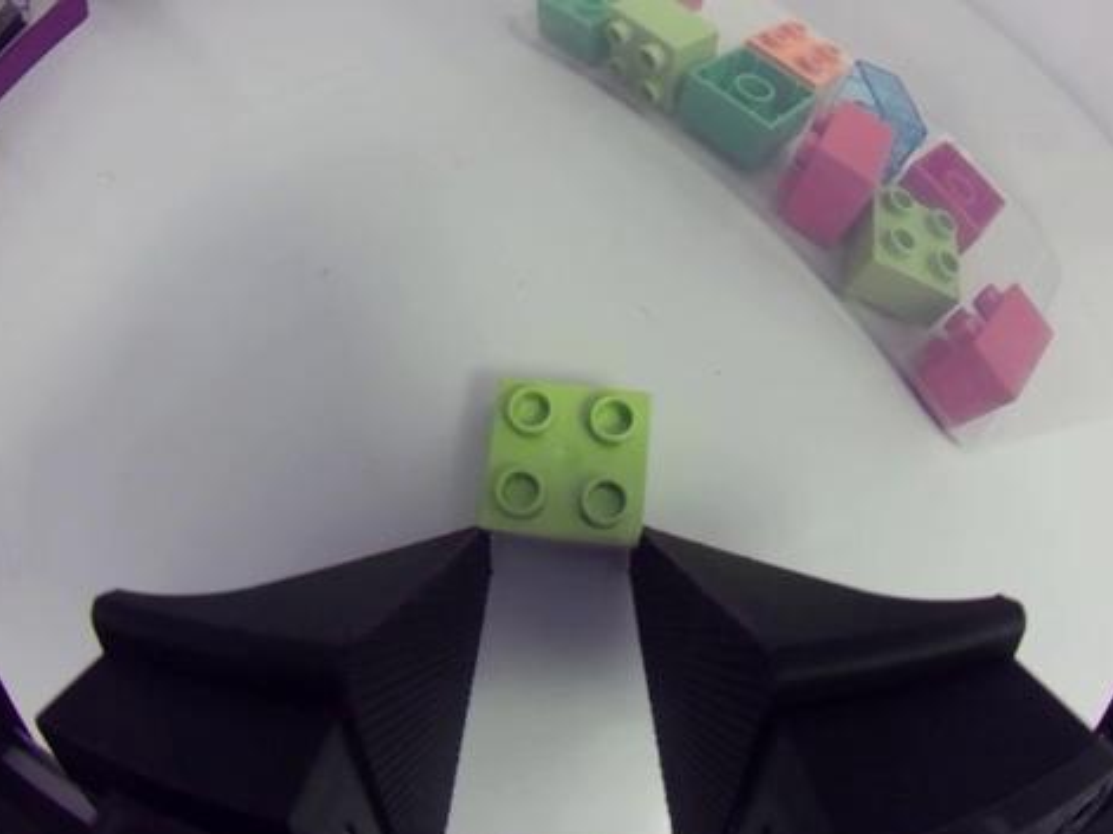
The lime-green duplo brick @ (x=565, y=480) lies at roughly 10.0 cm from the camera.
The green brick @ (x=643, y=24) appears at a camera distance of 13.4 cm.
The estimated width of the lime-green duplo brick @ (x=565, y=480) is 2.9 cm.
